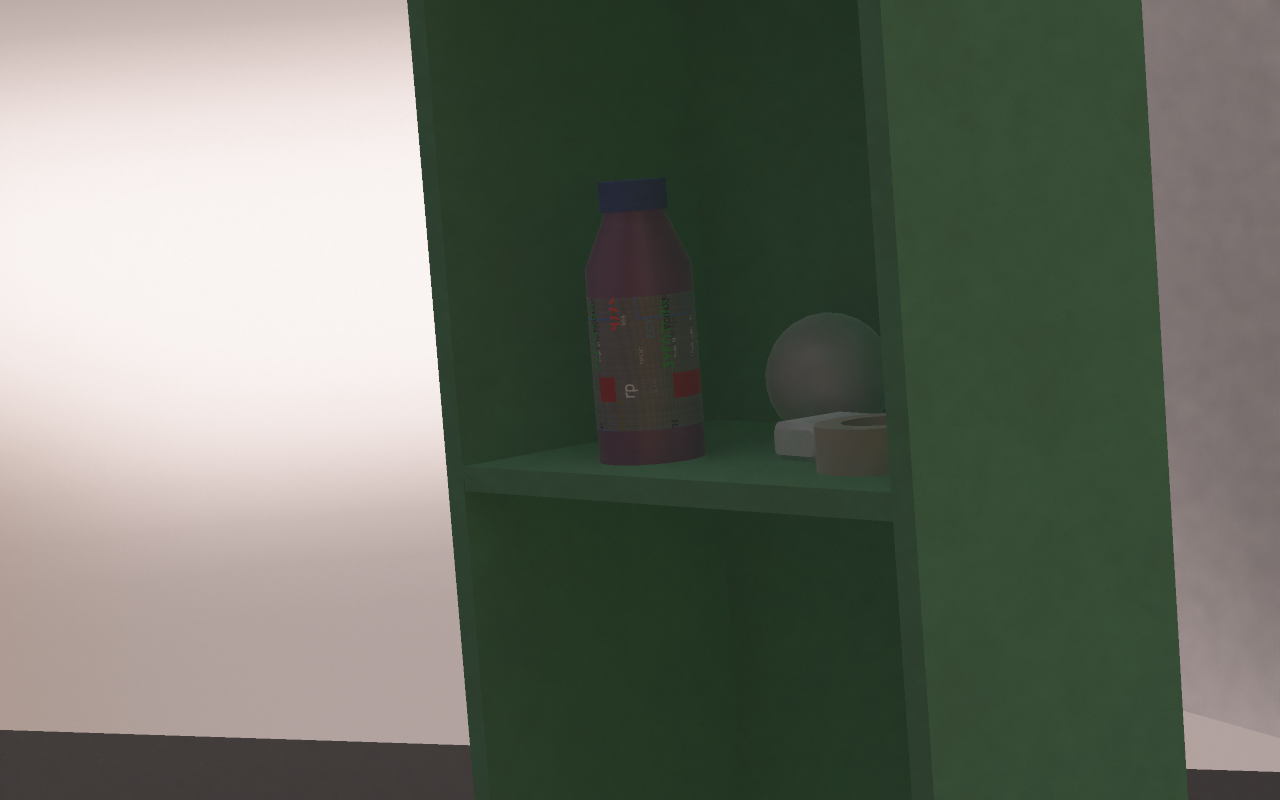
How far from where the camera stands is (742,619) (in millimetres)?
1392

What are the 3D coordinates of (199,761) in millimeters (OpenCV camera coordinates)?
(-1050, 862, 6791)

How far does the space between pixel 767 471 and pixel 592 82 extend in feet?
0.794

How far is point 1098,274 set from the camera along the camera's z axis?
115.9cm

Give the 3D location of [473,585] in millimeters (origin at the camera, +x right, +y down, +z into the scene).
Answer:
(-75, 84, 1285)

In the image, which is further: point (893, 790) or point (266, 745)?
point (266, 745)

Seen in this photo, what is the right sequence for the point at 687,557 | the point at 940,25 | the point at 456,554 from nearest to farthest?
the point at 940,25, the point at 456,554, the point at 687,557

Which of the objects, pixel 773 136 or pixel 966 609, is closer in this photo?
pixel 966 609

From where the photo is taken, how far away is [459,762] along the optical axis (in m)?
6.569

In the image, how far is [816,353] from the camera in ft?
4.082

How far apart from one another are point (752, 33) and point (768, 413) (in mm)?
180

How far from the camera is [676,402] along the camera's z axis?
1234 mm

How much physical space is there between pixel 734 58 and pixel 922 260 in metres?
0.291

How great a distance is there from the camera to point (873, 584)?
1.325 m

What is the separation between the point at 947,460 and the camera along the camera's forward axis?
1.097m

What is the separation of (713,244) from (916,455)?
312mm

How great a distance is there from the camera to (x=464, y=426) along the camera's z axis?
50.38 inches

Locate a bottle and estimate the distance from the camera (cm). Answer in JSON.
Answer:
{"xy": [643, 330], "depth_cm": 122.8}
